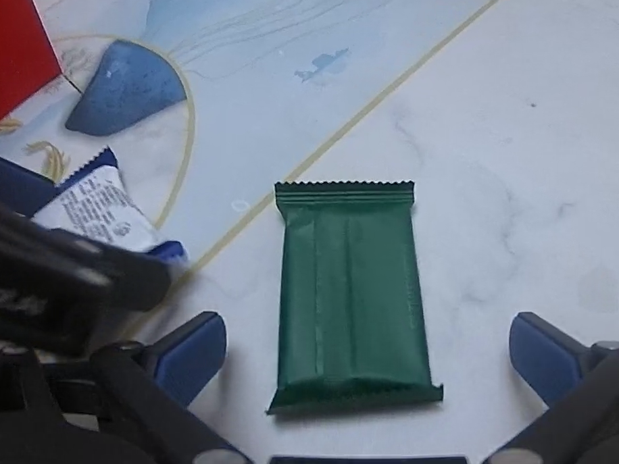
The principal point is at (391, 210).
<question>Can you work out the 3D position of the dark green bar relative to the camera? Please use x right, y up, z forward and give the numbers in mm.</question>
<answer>(-6, -40, 156)</answer>
